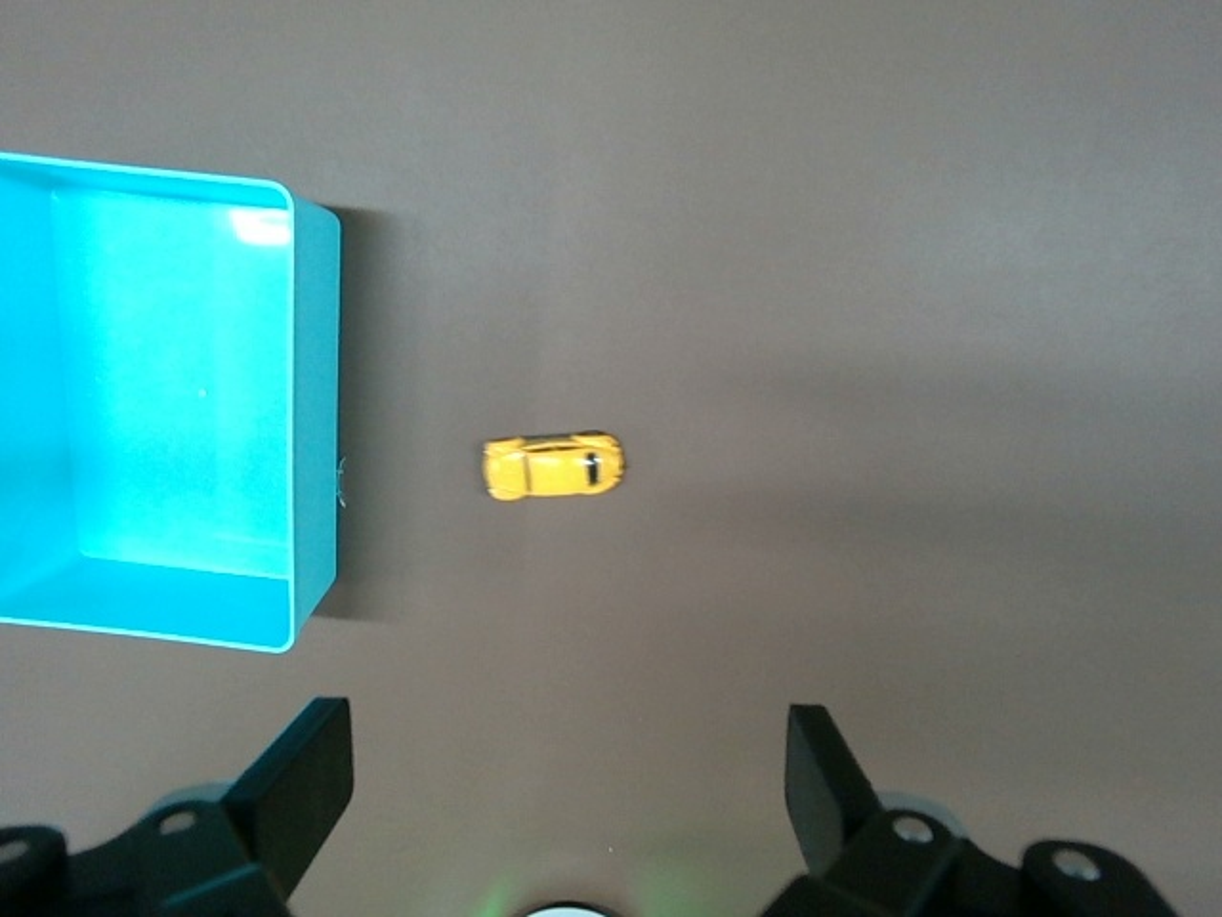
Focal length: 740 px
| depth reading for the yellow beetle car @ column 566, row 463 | 57 centimetres. |
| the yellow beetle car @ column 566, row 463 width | 5 centimetres. |
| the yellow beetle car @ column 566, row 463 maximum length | 11 centimetres. |
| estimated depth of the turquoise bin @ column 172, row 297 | 57 centimetres. |
